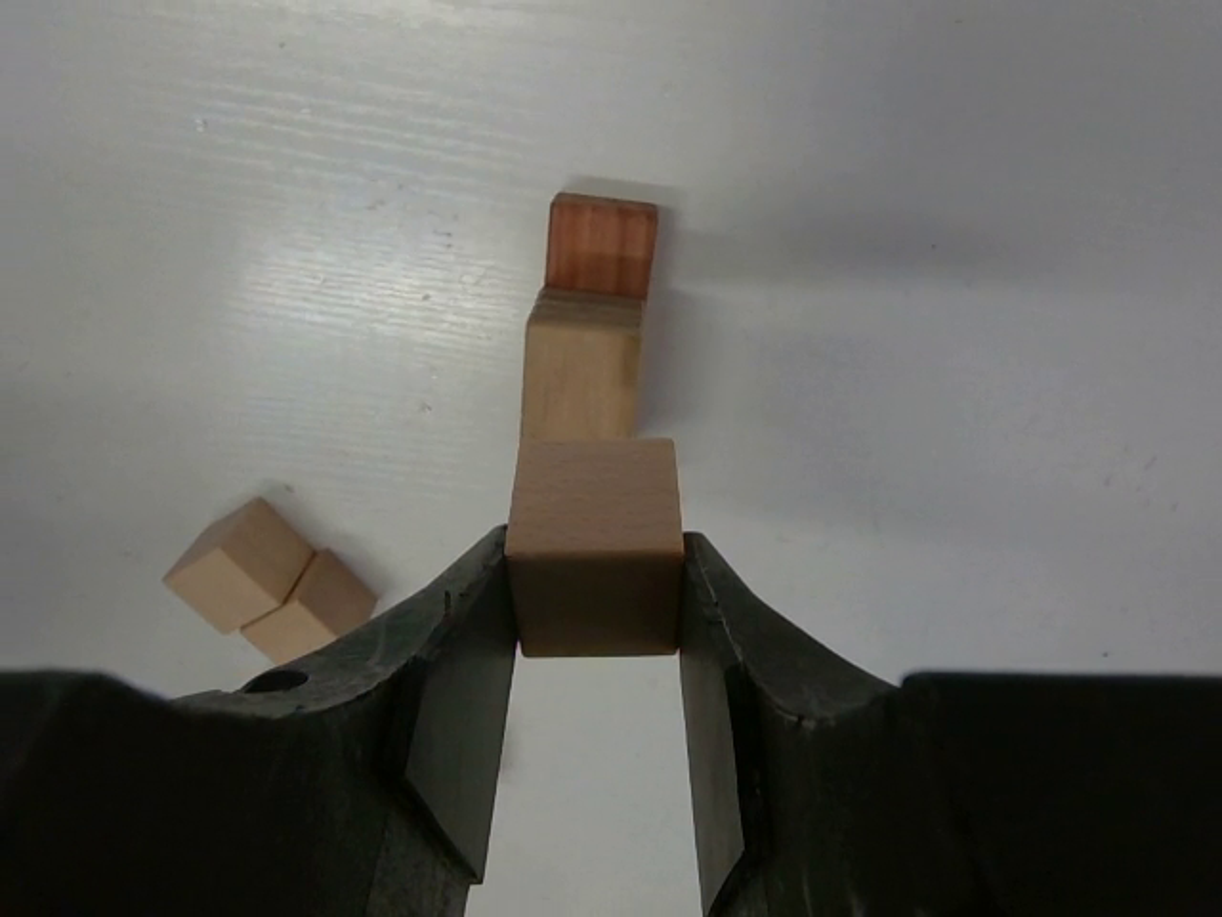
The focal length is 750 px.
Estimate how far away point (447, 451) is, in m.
0.260
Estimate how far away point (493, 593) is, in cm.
11.7
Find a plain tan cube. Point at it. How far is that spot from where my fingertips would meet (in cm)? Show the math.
Where the fingertips would meet: pixel (599, 548), depth ≈ 14.9 cm
Plain tan cube: pixel (249, 558), depth ≈ 25.5 cm
Ahead = object depth - fingertip depth = 25.5 - 14.9 = 10.6 cm
Right of the fingertips ≈ -12.4 cm
Down from the fingertips ≈ 1.7 cm
Total distance = sqrt(ahead^2 + right^2 + down^2) = sqrt(10.6^2 + (-12.4)^2 + 1.7^2) = 16.4 cm
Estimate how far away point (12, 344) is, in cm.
24.3
